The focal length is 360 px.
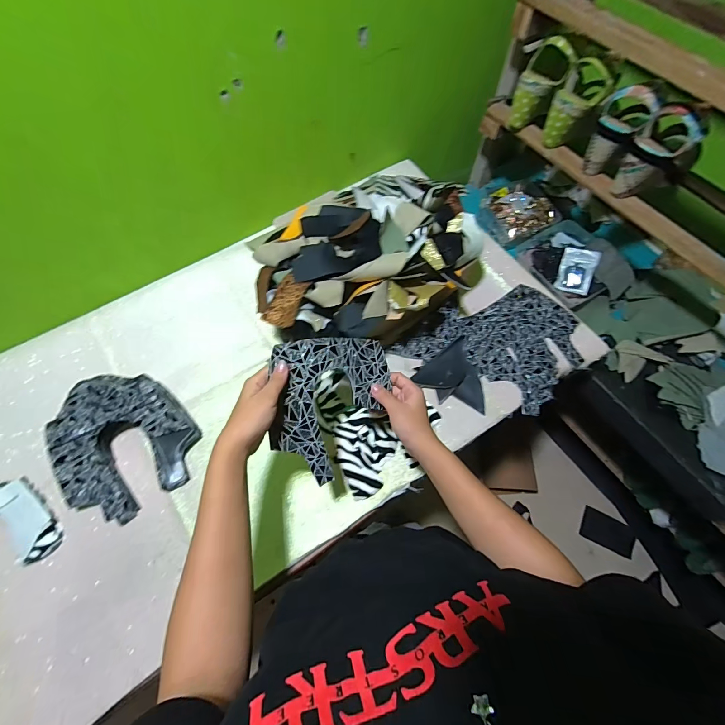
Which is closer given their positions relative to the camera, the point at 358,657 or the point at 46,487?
the point at 358,657

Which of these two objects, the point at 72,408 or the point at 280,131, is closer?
the point at 72,408

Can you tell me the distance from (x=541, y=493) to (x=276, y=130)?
130.6 cm

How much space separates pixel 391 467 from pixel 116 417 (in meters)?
0.437

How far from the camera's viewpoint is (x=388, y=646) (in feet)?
0.663

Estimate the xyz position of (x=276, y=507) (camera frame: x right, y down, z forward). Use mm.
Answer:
(-133, 225, 551)

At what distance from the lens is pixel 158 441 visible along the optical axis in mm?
565

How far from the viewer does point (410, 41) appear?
643 mm

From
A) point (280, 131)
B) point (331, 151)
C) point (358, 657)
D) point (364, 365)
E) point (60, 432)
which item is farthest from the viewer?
point (331, 151)

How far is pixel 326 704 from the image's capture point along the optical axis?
0.579ft

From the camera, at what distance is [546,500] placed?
1.226 meters

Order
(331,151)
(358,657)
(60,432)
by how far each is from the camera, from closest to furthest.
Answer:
(358,657)
(60,432)
(331,151)

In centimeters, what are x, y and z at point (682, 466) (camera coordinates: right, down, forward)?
(62.5, 20.3, 69.6)

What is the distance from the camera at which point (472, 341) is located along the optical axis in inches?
26.04

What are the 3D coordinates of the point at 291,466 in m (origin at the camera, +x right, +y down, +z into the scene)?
(-0.115, 0.169, 0.577)

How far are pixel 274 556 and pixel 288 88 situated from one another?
73.9cm

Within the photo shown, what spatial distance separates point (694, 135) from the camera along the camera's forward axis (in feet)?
1.742

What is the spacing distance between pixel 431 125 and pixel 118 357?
85.0cm

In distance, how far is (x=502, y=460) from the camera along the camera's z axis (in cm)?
127.8

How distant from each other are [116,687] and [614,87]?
117.7 cm

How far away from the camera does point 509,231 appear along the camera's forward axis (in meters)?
0.872

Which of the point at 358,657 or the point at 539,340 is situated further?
the point at 539,340

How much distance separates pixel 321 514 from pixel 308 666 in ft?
1.180
